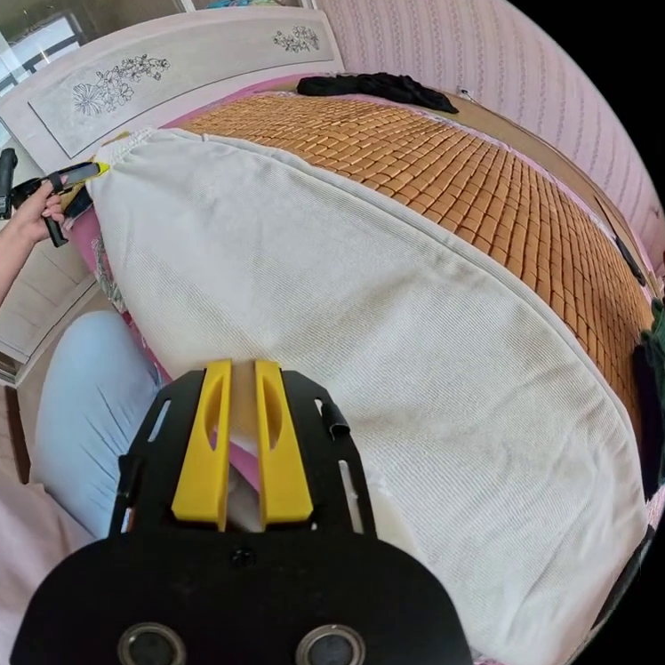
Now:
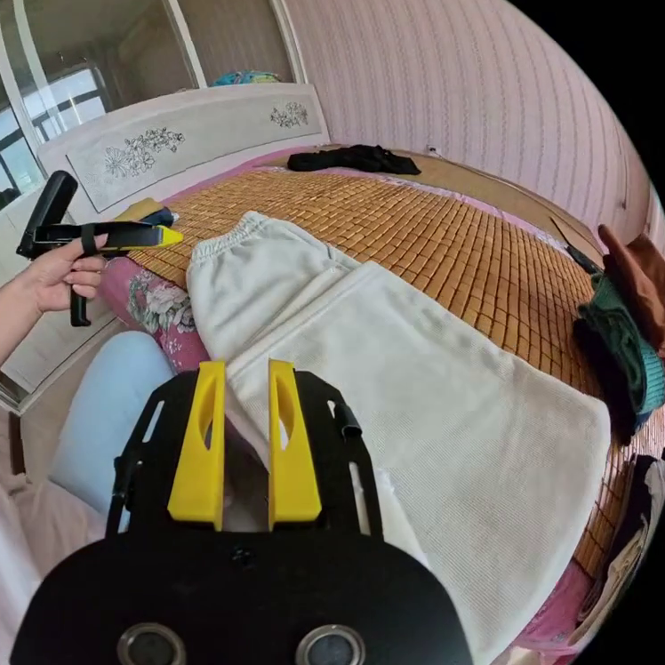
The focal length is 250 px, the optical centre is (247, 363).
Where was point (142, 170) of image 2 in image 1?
[120, 103]
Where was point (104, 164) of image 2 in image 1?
[73, 103]
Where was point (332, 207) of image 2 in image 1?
[363, 135]
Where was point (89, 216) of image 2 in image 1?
[59, 163]
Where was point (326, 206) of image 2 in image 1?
[355, 134]
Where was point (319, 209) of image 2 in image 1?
[346, 136]
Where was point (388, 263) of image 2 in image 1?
[453, 221]
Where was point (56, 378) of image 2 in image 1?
[48, 343]
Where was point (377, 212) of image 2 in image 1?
[422, 148]
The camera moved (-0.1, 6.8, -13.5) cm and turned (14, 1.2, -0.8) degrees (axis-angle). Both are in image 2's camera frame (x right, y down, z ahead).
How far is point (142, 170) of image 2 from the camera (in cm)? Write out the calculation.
Match in image 1: (120, 103)
Lens distortion: too large to triangulate
Estimated depth ≈ 95.0 cm
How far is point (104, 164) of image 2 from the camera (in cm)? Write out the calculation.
Match in image 1: (73, 103)
Lens distortion: too large to triangulate
Estimated depth ≈ 82.4 cm
